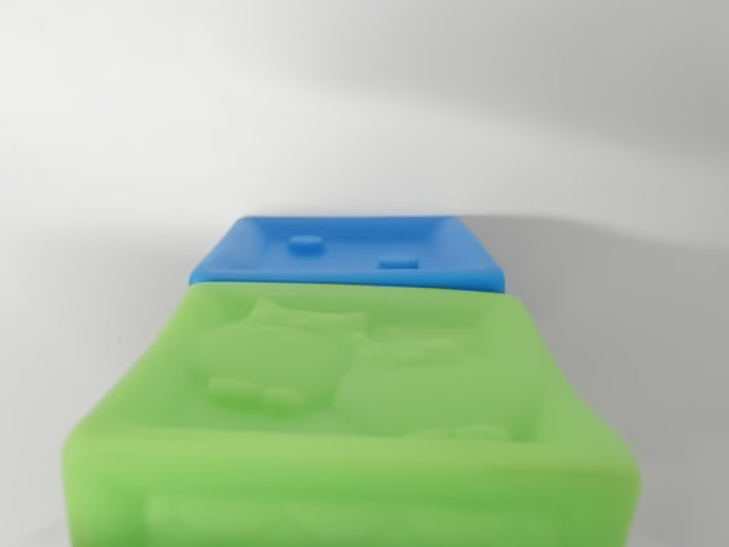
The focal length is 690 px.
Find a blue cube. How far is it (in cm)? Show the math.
Pixel: (277, 259)
Opposite edges: (216, 246), (487, 254)
Size in pixels = sqrt((487 - 216)^2 + (254 - 246)^2) = 271 px
Real size ≈ 5.3 cm
Distance = focal length * real size / size in pixels = 690 * 5.3 / 271 = 13.5 cm
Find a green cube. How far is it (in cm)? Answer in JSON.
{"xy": [316, 449], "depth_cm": 6.9}
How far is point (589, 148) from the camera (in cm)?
16.1
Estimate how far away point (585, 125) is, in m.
0.159
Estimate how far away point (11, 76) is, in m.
0.157
